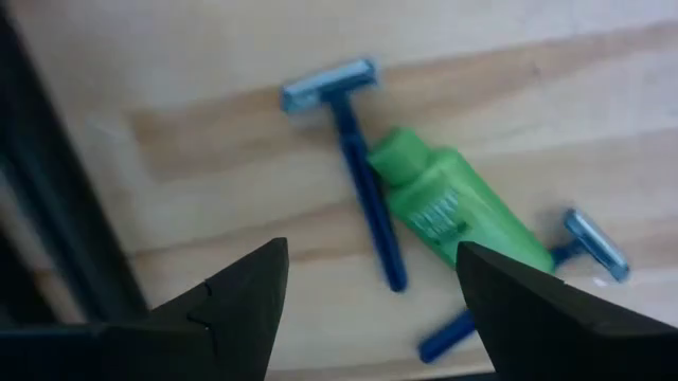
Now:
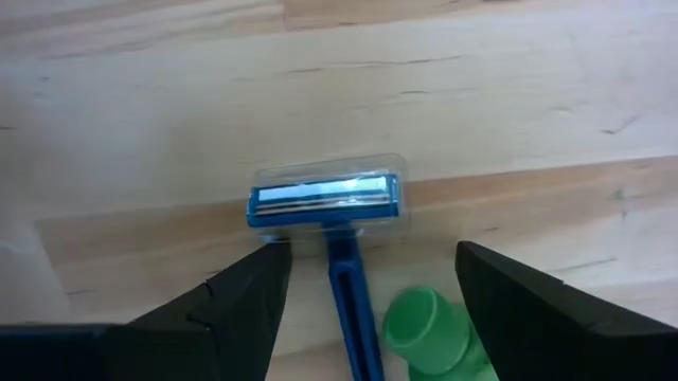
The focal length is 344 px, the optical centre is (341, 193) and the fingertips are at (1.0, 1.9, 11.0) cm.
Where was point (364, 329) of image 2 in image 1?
[370, 184]
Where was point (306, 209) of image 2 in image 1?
[317, 88]
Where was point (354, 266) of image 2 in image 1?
[358, 140]
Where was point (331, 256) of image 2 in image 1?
[341, 130]
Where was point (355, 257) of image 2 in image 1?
[358, 131]
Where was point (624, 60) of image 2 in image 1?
out of view
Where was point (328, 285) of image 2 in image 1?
[342, 156]
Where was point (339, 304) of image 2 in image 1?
[351, 169]
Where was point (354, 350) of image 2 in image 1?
[364, 200]
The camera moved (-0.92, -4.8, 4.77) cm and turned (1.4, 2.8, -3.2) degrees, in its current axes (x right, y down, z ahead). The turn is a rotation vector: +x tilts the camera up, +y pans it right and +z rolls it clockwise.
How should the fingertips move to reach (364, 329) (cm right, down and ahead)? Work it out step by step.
In image 1: (370, 184)
Lens distortion: small
Corrected for the turn = (370, 184) rotated by (-1.4, -2.8, 3.2) degrees = (353, 194)
Disparity in y = 194 - 329 = -135 px
Pixels from centre = 194 - 193 = 1 px
Depth = (focal length × move down - pixels from centre × move ahead) / disparity = (344 × (-4.8) - 1 × 4.77) / (-135) = (-1651.2 - 4.77) / (-135) = -1655.97 / (-135) = 12.3 cm
Right of the camera = (x - centre x) × depth / focal length = (364 - 341) × 12.3 / 344 = 0.8 cm
Down from the camera = (y - centre y) × depth / focal length = (329 - 193) × 12.3 / 344 = 4.9 cm
Offset = (right, down, depth) - fingertips = (0.8, 4.9, 12.3) - (1.0, 1.9, 11.0) = (-0.2, 3.0, 1.3) cm
Is that point where the fingertips would close? no
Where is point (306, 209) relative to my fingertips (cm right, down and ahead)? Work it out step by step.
In image 1: (317, 88)
Lens distortion: small
Corrected for the turn = (317, 88) rotated by (-1.4, -2.8, 3.2) degrees = (306, 95)
Disparity in y = 95 - 209 = -114 px
Pixels from centre = 95 - 193 = -98 px
Depth = (focal length × move down - pixels from centre × move ahead) / disparity = (344 × (-4.8) - (-98) × 4.77) / (-114) = (-1651.2 - (-467.46)) / (-114) = -1183.74 / (-114) = 10.4 cm
Right of the camera = (x - centre x) × depth / focal length = (306 - 341) × 10.4 / 344 = -1.1 cm
Down from the camera = (y - centre y) × depth / focal length = (209 - 193) × 10.4 / 344 = 0.5 cm
Offset = (right, down, depth) - fingertips = (-1.1, 0.5, 10.4) - (1.0, 1.9, 11.0) = (-2.1, -1.4, -0.6) cm
Is that point where the fingertips would close? maybe
